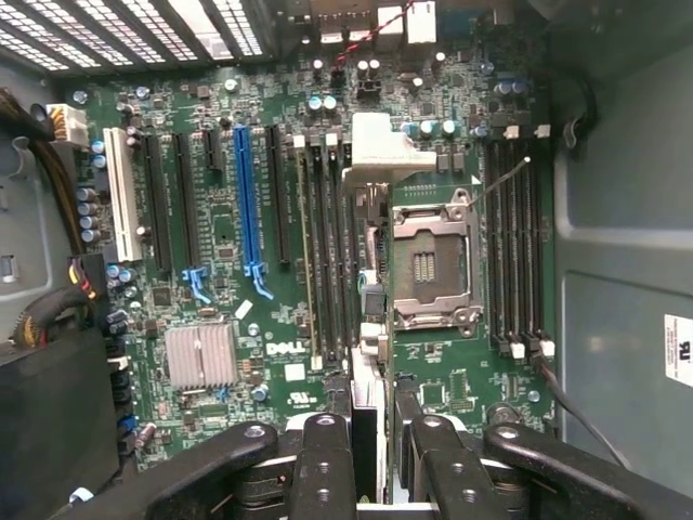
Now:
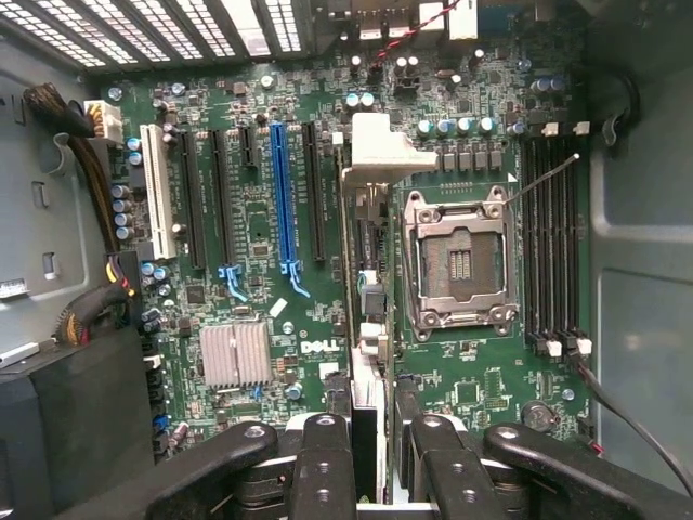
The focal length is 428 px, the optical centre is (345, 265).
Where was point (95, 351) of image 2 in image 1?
[53, 353]
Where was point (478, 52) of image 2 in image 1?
[439, 55]
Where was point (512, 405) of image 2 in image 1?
[478, 407]
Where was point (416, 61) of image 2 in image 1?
[377, 64]
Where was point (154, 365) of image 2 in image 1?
[120, 367]
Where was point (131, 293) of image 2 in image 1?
[92, 295]
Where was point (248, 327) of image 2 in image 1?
[213, 329]
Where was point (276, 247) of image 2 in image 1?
[241, 249]
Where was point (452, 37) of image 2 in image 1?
[410, 40]
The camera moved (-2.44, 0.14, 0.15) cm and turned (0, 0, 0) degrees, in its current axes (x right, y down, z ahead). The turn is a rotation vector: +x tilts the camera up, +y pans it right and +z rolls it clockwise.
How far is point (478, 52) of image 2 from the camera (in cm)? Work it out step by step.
Match in image 1: (439, 55)
Lens distortion: small
Corrected for the turn = (439, 55) rotated by (0, 0, 0) degrees = (439, 55)
Disparity in x = 439 - 478 = -39 px
Pixels from centre = 439 - 345 = 94 px
Depth = (focal length * move right - pixels from centre * move ahead) / disparity = (428 * (-2.44) - 94 * 0.15) / (-39) = (-1044.32 - 14.1) / (-39) = -1058.42 / (-39) = 27.1 cm
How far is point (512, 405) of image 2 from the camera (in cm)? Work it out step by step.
Match in image 1: (478, 407)
Lens distortion: small
Corrected for the turn = (478, 407) rotated by (0, 0, 0) degrees = (478, 407)
Disparity in x = 478 - 512 = -34 px
Pixels from centre = 478 - 345 = 133 px
Depth = (focal length * move right - pixels from centre * move ahead) / disparity = (428 * (-2.44) - 133 * 0.15) / (-34) = (-1044.32 - 19.95) / (-34) = -1064.27 / (-34) = 31.3 cm
